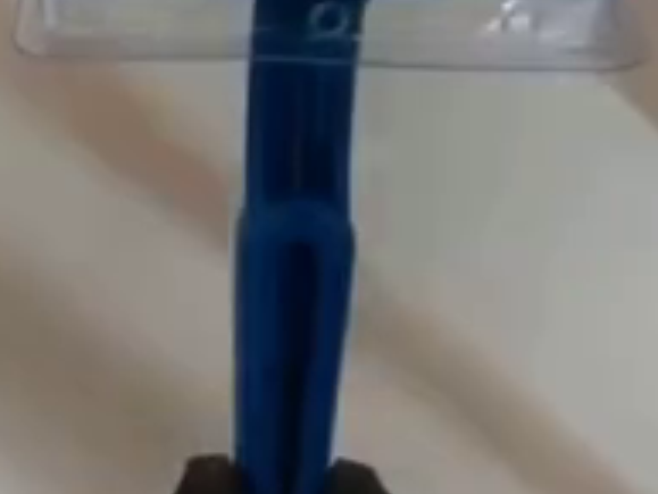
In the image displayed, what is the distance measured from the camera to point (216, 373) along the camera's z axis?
139 mm

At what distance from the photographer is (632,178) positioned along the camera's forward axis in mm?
136

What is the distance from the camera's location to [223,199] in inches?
5.17

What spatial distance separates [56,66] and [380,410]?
0.059m

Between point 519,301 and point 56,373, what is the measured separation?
5.8cm

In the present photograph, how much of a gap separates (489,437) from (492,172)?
0.036 m

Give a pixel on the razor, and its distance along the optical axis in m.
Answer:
[294, 250], 0.094 m

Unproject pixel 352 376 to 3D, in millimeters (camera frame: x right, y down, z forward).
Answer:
(3, 17, 141)

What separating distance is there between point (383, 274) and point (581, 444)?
0.117ft

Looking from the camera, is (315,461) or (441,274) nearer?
(315,461)

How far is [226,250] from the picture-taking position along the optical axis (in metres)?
0.133

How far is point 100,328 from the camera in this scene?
5.36 inches

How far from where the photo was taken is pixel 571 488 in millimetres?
150

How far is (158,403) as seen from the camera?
14.0 centimetres

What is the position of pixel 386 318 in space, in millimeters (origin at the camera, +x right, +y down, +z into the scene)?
(7, 9, 139)

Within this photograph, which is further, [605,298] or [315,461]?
[605,298]

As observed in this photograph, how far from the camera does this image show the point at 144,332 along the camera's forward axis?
0.449 ft
